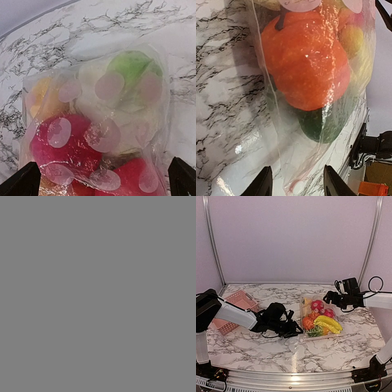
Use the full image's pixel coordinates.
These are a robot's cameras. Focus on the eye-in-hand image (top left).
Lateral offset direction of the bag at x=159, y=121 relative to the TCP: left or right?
Right

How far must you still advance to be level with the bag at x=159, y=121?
About 8.8 centimetres

